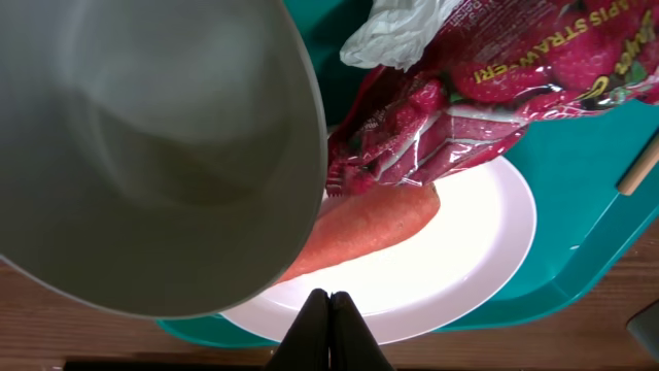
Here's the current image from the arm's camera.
distance from camera to the spot at (x=360, y=242)?
Answer:
0.153 m
Tell me how far into the scene the spot at (x=77, y=345) sits, measured from the camera.
Answer:
0.264 m
I wonder if the spot at (x=524, y=24) is further away from the camera than the spot at (x=366, y=187). Answer yes or no.
Answer:
No
The spot at (x=442, y=201) vs the spot at (x=378, y=69): is the first one nearer the camera? Answer yes or no.
Answer:
No
At what distance from the camera does the spot at (x=106, y=59) appear?
Answer:
0.119 m
Distance from the spot at (x=366, y=187) to the spot at (x=360, y=242)?
Answer:
0.042 m
Can you estimate how far the spot at (x=524, y=24) is from the spot at (x=442, y=201)?
Answer:
0.106 m
